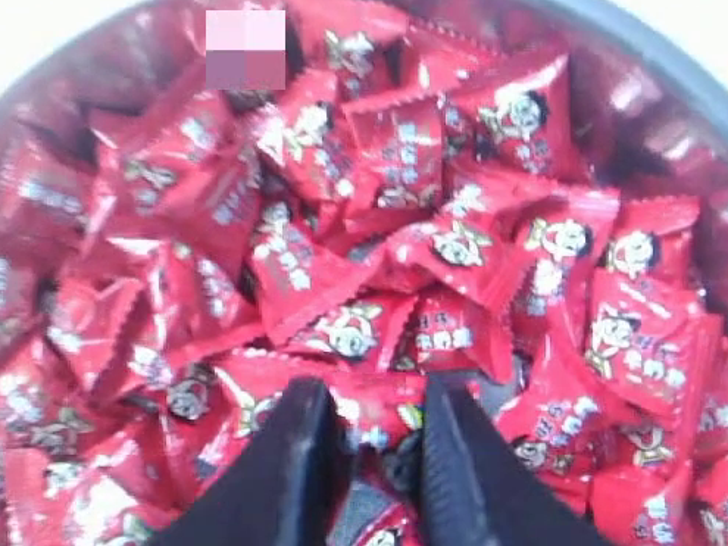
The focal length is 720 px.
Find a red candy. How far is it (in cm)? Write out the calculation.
Location: (652, 240)
Edge pixels: (646, 275), (657, 199)
Size in pixels = √((657 - 646)² + (275 - 199)²) = 77 px
Real size ≈ 2.0 cm
Distance from the camera = focal length · real size / size in pixels = 720 · 2.0 / 77 = 18.7 cm
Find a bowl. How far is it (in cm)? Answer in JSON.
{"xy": [655, 122], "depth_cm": 17.5}
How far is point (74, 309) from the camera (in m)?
0.184
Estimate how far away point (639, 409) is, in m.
0.165
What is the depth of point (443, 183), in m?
0.189
